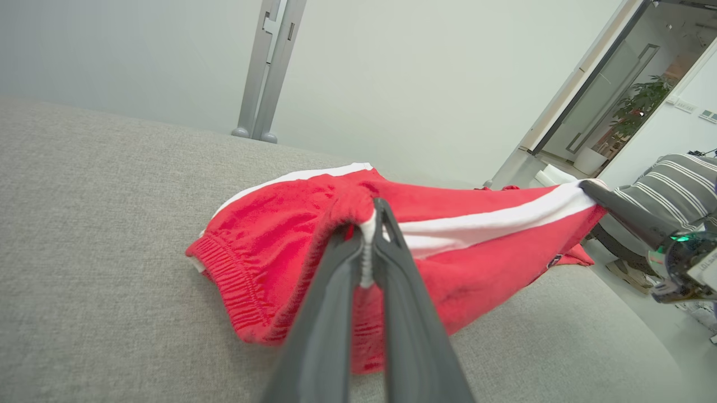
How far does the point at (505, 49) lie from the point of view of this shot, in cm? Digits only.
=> 80.6
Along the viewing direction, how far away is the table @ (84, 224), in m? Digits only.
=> 0.178
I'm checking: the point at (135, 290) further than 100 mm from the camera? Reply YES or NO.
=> YES
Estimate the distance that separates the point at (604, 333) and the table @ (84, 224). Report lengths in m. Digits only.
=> 0.561
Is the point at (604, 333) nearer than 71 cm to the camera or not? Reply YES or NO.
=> YES
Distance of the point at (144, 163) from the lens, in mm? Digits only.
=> 249
